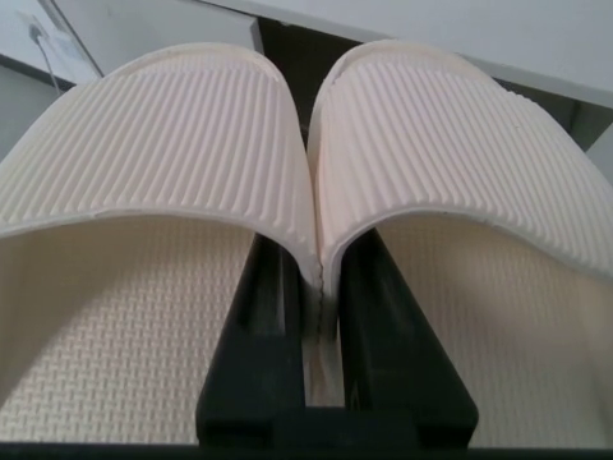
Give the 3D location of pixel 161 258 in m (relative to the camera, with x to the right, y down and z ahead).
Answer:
(-0.052, 0.010, 0.148)

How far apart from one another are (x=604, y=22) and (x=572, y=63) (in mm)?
42

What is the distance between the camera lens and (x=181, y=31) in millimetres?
385

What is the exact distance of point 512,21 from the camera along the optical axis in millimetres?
288

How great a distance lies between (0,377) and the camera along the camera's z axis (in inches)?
4.83

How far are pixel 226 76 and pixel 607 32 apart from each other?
0.264m

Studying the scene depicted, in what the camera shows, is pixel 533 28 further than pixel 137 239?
Yes

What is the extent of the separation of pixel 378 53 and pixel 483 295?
10.5 centimetres

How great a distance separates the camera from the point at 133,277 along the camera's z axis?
0.143 m

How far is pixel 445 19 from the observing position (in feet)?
0.957

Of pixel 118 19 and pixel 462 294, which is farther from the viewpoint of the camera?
pixel 118 19

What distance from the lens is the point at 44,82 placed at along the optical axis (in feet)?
5.027

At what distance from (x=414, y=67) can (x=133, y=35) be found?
375 mm

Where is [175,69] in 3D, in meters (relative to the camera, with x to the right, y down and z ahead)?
(-0.052, -0.063, 0.162)

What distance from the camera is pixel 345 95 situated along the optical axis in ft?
0.478

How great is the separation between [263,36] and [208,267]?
27.1cm

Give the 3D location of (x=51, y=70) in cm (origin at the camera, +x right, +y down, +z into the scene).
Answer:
(-89.9, -56.1, 141.8)

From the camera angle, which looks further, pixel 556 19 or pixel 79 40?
pixel 79 40

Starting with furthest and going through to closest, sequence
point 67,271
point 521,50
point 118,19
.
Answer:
point 118,19 > point 521,50 > point 67,271

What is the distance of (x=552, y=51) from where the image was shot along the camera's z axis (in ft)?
0.906

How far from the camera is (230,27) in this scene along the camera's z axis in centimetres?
34.8

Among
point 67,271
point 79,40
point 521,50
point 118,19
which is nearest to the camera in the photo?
point 67,271
